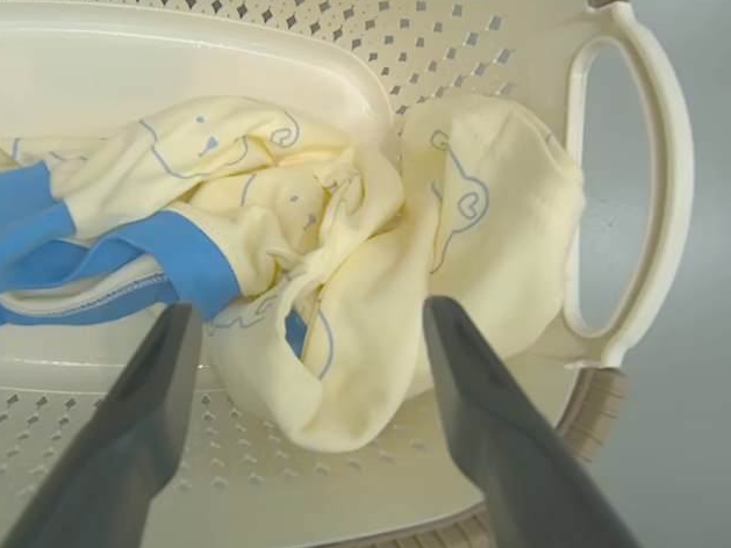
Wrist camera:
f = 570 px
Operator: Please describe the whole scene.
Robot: A pale yellow garment or cloth with blue line drawings and blue trim lies crumpled in a cream plastic basket. The basket has small holes in its sides and a looped handle on the right. Two dark grey gripper fingers reach in from the bottom, and a plain grey surface shows on the right.
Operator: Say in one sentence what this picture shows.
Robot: A gripper is held over a cream laundry-style basket containing crumpled pale yellow fabric with blue trim.
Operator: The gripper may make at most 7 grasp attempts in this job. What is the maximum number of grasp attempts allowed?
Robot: 7 grasp attempts
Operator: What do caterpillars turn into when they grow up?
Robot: Caterpillars turn into butterflies or moths.
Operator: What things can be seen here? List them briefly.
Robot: A cream plastic basket, pale yellow and blue fabric, two dark gripper fingers and a grey surface.
Operator: Is the spot at x=271, y=269 nearer than 5 in to the camera or not? True or false?
Robot: false
